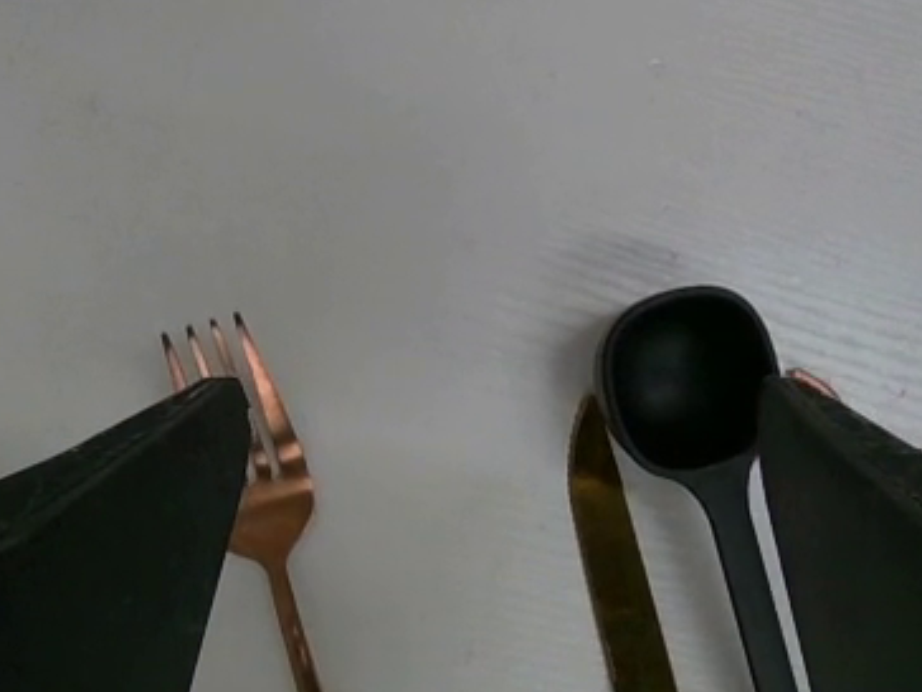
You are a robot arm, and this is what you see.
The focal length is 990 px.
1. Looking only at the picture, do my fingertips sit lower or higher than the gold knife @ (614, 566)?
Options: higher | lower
higher
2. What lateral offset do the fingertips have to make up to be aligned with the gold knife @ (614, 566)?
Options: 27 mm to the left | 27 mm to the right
27 mm to the right
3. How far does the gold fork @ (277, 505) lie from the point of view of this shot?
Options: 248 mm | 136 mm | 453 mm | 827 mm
248 mm
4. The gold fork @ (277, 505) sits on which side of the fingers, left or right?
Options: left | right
left
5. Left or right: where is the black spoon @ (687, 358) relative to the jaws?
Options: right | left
right
